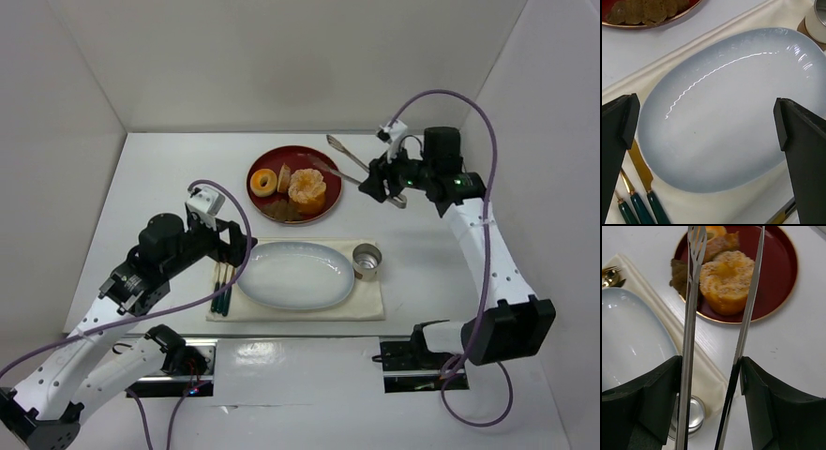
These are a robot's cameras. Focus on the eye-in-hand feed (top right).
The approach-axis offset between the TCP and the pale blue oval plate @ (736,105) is 13.7 cm.
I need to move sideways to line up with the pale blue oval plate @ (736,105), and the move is 3.6 cm to the right.
